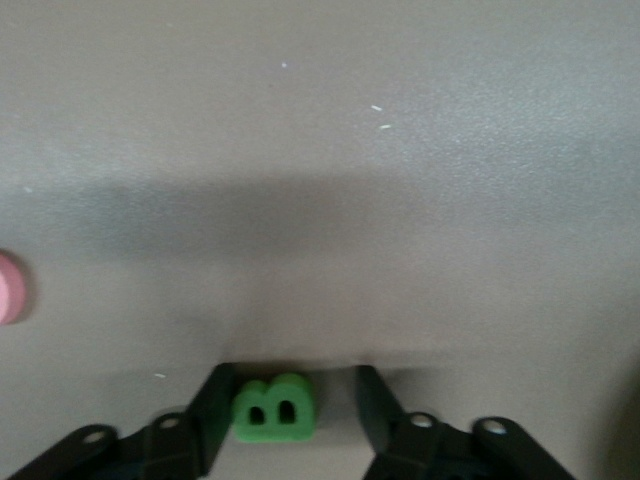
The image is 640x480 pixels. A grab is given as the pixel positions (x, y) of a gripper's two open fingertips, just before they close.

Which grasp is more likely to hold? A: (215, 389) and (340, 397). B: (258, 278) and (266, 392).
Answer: A

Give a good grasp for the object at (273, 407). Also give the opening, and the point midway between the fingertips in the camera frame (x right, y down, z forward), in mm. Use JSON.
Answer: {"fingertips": [[273, 345], [280, 453]], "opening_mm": 46, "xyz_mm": [-18, 62, 151]}

